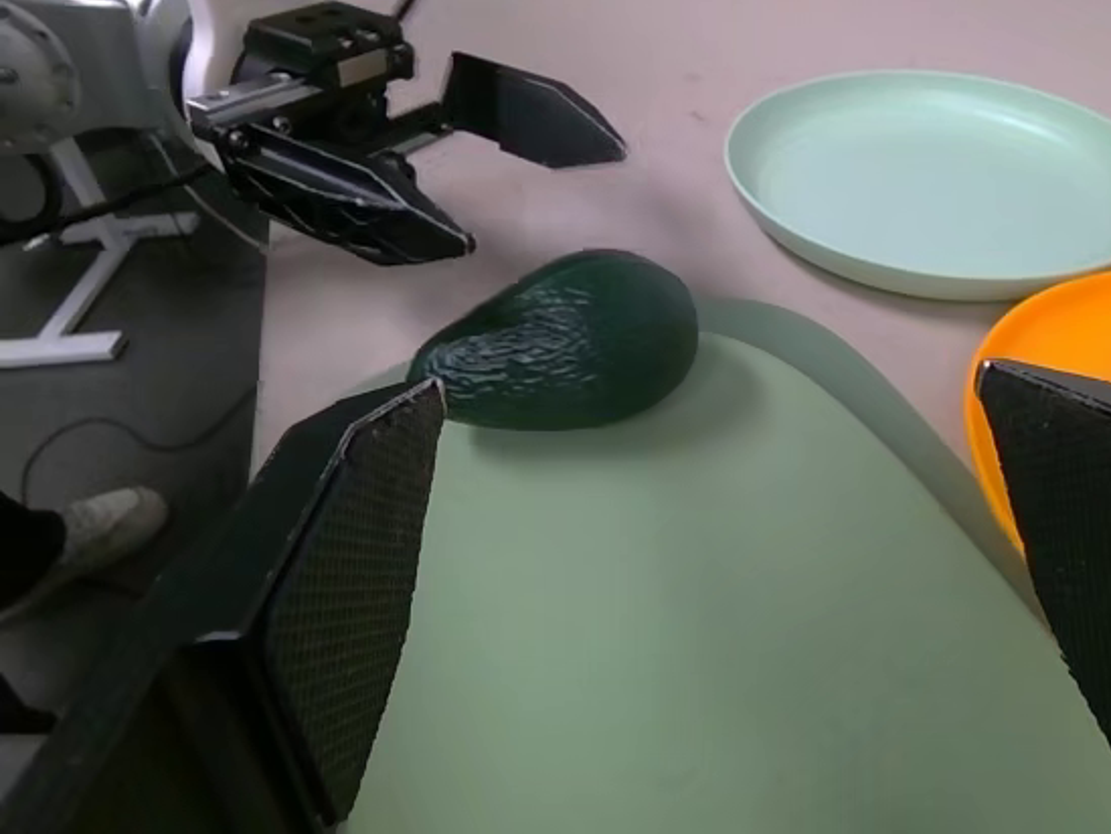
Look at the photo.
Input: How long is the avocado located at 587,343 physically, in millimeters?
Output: 82 millimeters
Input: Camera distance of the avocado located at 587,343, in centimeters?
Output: 23.5 centimeters
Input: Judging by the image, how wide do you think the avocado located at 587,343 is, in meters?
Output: 0.050 meters
